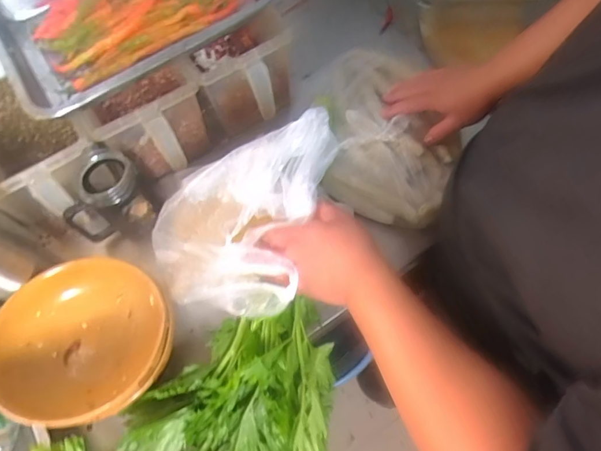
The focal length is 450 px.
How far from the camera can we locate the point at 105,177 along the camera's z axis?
68.0 cm

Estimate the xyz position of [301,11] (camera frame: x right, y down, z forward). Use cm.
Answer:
(0.3, -43.1, 91.4)

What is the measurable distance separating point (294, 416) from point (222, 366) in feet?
0.352

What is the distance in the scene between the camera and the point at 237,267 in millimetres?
498

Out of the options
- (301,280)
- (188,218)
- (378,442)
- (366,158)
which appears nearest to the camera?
(301,280)

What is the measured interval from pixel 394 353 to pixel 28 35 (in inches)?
26.13

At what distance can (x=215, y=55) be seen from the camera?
76.6 centimetres

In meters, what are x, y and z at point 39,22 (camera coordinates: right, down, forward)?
(-0.366, -0.286, 0.661)

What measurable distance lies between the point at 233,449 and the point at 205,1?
23.13 inches

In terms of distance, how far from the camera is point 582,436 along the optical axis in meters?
0.210

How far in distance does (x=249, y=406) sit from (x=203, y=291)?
14.3cm

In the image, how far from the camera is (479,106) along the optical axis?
1.980ft

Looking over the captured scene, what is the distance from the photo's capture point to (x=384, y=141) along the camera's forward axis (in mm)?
655

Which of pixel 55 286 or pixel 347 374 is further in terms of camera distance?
pixel 347 374

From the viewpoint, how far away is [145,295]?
1.940 feet

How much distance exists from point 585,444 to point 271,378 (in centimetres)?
37.8

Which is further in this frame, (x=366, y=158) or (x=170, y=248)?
(x=366, y=158)

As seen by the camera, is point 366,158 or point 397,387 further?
point 366,158

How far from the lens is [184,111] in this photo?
0.634 m

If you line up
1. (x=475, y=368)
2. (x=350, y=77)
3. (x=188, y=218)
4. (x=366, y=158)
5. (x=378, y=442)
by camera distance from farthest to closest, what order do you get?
(x=378, y=442), (x=350, y=77), (x=366, y=158), (x=188, y=218), (x=475, y=368)

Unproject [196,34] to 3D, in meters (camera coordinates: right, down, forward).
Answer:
(-0.136, -0.251, 0.605)

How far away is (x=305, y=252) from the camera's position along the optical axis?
45.8cm

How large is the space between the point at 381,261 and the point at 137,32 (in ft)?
1.478
